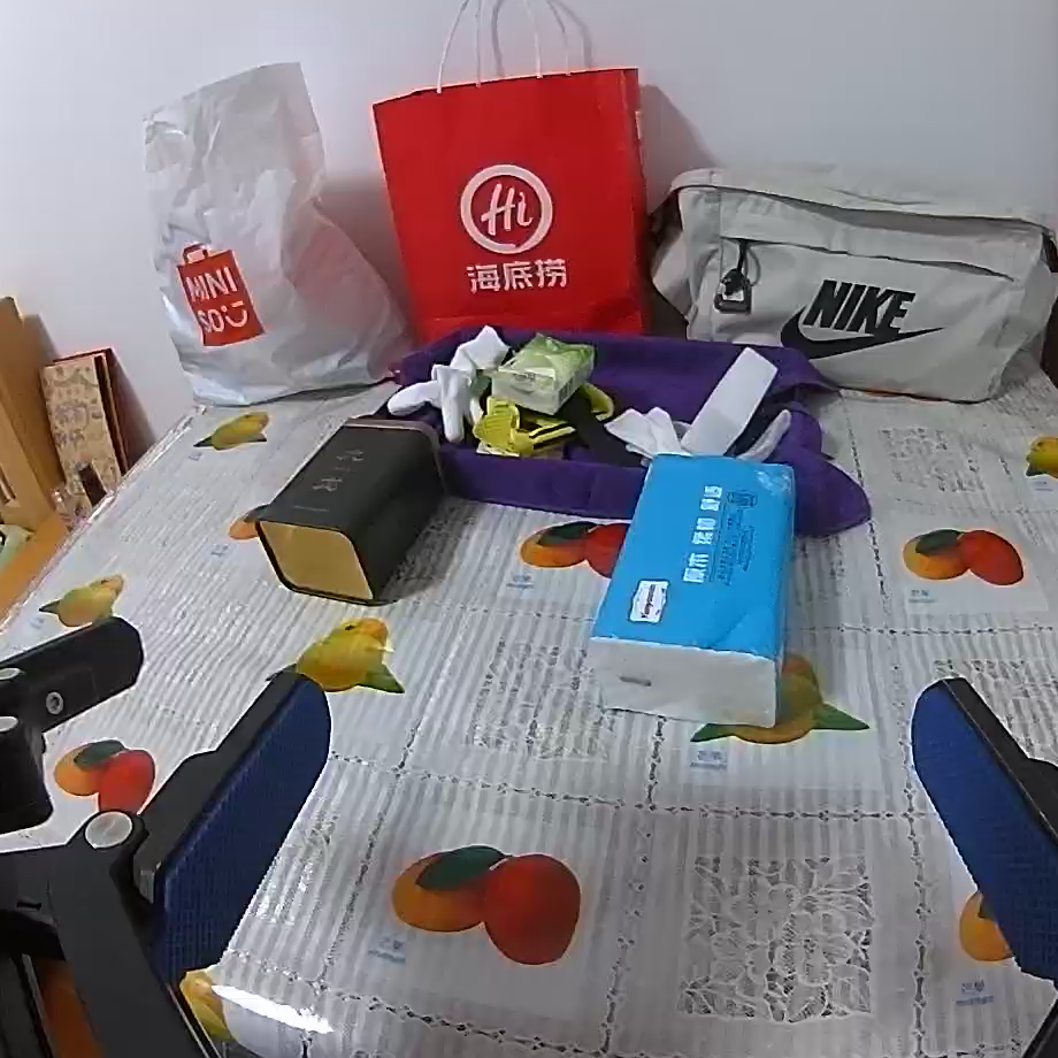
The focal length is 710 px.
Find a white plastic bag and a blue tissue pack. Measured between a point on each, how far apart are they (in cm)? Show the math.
White plastic bag: at (271, 297), depth ≈ 57.1 cm
Blue tissue pack: at (687, 639), depth ≈ 31.6 cm
Offset across the image ≈ 42.1 cm
Depth offset = 57.1 - 31.6 = 25.5 cm
Distance = √(offset across the image² + depth offset²) = √(42.1² + 25.5²) = 49.2 cm
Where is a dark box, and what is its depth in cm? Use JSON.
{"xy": [342, 524], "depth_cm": 39.4}
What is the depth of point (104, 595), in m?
0.44
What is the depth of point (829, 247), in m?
0.56
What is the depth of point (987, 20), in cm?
55.4
